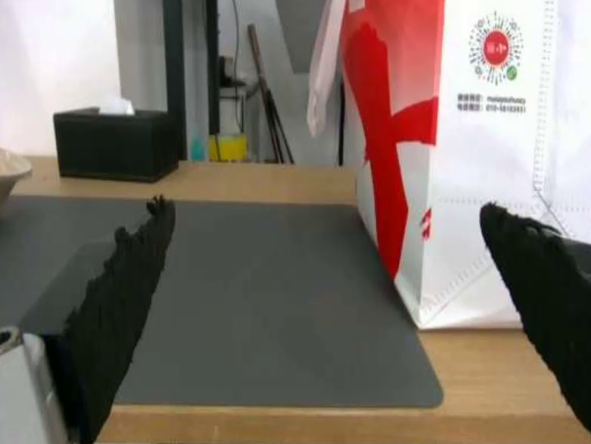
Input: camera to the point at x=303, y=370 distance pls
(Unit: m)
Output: 0.318 meters
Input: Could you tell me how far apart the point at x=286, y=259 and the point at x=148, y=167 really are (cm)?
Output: 37.1 centimeters
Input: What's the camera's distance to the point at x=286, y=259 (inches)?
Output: 18.7 inches
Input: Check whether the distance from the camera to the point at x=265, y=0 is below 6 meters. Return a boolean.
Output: True
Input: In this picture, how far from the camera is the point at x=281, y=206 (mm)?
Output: 632 millimeters
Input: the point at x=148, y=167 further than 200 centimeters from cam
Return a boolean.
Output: False
